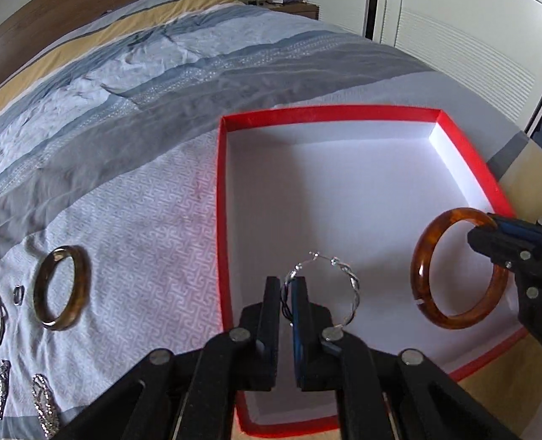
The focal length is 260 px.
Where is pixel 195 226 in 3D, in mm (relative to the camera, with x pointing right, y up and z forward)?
(-54, -5, 181)

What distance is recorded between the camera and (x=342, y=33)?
45.6 centimetres

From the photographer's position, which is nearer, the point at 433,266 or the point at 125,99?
the point at 433,266

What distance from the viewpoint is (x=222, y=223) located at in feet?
0.50

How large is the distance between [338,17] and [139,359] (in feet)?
5.46

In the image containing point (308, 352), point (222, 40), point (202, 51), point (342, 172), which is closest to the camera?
point (308, 352)

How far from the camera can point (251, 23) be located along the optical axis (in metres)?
0.55

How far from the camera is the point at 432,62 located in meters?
0.82

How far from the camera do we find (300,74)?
308 mm

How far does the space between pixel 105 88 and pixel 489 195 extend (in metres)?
0.61

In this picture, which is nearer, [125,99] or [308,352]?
[308,352]

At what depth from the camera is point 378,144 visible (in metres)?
0.22

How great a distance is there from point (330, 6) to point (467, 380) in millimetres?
1707

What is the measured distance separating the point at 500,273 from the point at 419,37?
1211 millimetres

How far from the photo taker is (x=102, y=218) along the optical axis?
19.2 centimetres

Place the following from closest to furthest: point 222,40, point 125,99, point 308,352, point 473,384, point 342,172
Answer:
point 308,352
point 473,384
point 342,172
point 125,99
point 222,40

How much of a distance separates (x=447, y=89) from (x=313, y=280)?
37.6 centimetres

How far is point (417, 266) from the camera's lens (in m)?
0.12

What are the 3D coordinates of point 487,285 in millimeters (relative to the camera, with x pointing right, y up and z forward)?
(157, -49, 135)

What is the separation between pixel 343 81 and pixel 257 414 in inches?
14.05

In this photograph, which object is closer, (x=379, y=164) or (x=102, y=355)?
(x=102, y=355)

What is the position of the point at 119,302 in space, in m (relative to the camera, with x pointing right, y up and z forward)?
(-0.106, -0.057, 0.150)

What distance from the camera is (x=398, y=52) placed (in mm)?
386
